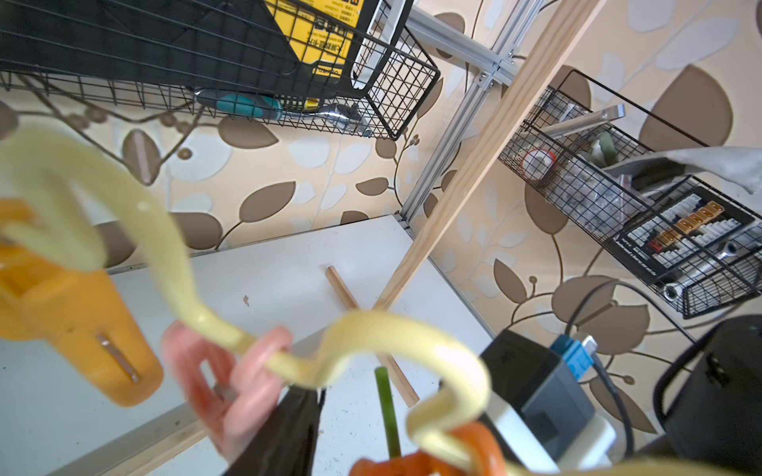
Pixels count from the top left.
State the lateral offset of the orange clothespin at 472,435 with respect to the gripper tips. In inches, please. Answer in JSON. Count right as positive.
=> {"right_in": 0.9}
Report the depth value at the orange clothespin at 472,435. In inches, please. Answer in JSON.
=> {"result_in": 2.6}
